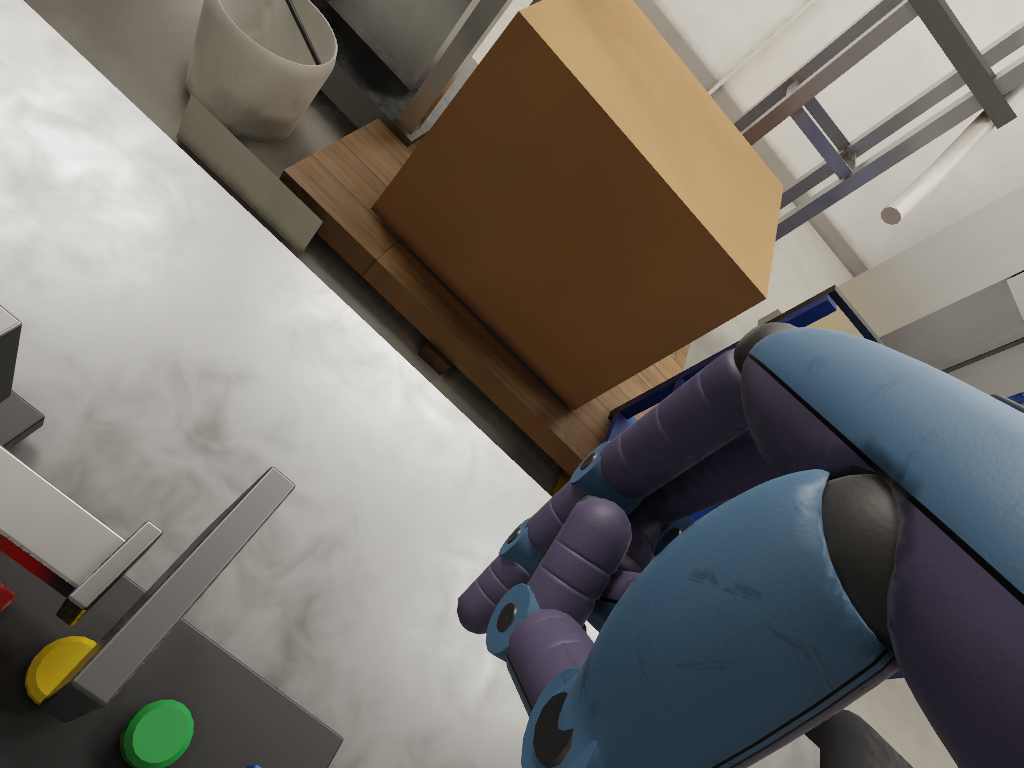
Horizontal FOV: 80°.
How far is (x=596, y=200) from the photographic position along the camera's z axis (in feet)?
5.137

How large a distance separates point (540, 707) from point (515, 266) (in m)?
1.718

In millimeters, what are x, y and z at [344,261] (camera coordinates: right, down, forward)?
(-516, -378, 1897)

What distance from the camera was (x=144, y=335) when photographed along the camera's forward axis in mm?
545

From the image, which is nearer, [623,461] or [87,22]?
[623,461]

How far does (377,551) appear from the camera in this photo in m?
0.595

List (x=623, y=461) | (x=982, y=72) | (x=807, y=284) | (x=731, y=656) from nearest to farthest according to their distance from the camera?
(x=731, y=656) < (x=623, y=461) < (x=982, y=72) < (x=807, y=284)

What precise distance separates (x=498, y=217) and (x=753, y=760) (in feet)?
5.570

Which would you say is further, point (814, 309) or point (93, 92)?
point (814, 309)

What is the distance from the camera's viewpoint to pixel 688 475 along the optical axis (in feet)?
0.521

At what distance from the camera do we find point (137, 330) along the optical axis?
54.3 centimetres

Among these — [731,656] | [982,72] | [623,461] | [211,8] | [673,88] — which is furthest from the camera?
[982,72]

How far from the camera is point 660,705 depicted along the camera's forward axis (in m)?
0.085

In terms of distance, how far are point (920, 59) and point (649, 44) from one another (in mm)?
3938

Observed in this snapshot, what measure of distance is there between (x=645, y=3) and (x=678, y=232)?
431.4 cm

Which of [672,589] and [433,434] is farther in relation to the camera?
[433,434]

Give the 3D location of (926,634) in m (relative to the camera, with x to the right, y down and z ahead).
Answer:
(0.044, 0.026, 0.065)

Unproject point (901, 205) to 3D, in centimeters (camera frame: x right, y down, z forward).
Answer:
(132.5, -60.7, 209.3)

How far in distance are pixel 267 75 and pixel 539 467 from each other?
139.4 centimetres

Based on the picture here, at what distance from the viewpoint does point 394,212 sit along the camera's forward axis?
1.823m

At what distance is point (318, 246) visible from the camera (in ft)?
6.096

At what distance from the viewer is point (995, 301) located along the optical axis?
2.385 metres

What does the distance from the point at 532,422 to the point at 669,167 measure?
0.843 metres
